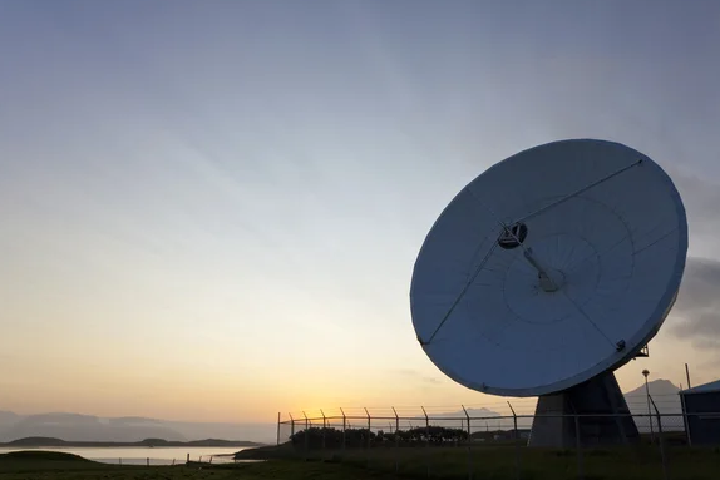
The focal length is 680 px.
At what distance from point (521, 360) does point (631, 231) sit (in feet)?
22.9

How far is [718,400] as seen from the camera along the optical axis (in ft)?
123

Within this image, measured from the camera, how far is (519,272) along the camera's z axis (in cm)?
3173

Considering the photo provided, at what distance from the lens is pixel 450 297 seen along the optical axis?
32.4 meters

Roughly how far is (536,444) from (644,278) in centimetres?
981

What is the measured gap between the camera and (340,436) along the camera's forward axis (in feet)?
157

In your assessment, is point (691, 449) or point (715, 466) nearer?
point (715, 466)

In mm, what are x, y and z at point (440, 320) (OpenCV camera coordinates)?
(3818, 3786, 31833)

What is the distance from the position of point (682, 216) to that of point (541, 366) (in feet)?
25.9

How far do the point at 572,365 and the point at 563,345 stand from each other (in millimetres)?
1407

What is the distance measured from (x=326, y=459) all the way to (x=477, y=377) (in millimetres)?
11744

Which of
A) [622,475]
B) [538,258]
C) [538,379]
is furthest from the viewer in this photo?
[538,258]

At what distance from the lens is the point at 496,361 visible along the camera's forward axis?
28.5 metres

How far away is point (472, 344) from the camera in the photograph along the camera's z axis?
30065 millimetres

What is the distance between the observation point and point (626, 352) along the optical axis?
2474 cm

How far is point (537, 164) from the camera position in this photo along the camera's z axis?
106 feet

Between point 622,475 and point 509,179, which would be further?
point 509,179

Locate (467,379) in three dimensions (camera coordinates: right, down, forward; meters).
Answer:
(4.53, 5.88, 28.48)

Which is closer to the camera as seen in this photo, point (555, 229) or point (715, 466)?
point (715, 466)

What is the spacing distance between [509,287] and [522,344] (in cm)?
352

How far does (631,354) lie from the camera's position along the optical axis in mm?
24987

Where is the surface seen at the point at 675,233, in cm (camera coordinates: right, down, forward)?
(1182, -23, 2530)

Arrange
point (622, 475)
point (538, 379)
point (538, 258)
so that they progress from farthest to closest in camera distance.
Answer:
1. point (538, 258)
2. point (538, 379)
3. point (622, 475)
